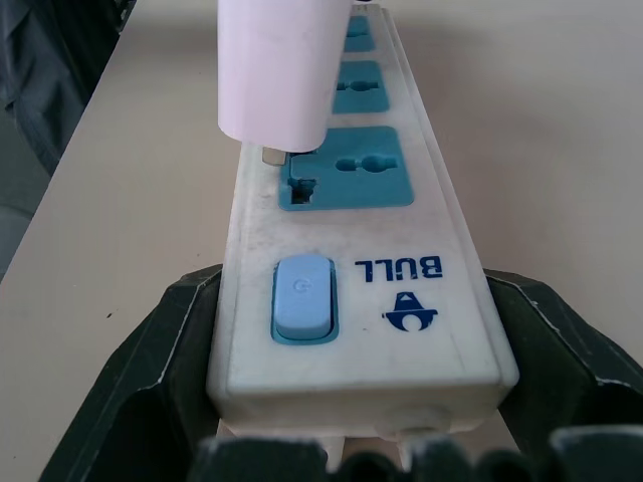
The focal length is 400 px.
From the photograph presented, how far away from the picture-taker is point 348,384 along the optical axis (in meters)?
0.07

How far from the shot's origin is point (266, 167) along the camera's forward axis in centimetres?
9.9

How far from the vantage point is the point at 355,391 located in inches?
2.59

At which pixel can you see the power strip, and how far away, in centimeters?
[362,292], 7.5 centimeters

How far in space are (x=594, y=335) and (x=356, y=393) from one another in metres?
0.04

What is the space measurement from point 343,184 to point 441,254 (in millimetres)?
28

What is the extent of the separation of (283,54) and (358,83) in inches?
2.37

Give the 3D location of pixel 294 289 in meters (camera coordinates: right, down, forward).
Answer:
(-0.004, 0.009, 0.074)

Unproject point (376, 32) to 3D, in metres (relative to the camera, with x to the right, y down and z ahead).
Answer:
(0.023, -0.079, 0.149)

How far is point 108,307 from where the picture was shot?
11.7 cm

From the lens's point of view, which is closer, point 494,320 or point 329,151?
point 494,320

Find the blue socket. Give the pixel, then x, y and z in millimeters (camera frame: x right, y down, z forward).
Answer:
(346,169), at (7, -18, 100)

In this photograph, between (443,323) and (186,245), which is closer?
(443,323)

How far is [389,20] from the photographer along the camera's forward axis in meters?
0.16

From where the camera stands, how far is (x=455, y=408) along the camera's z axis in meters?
0.07

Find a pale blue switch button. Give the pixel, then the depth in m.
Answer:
(300, 296), 0.073 m

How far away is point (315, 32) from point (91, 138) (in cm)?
14.1

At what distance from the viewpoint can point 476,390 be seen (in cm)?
6.6

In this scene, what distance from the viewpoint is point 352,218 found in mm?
86

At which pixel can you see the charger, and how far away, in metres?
(276,66), 0.070 metres

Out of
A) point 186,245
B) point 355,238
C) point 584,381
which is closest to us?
point 584,381
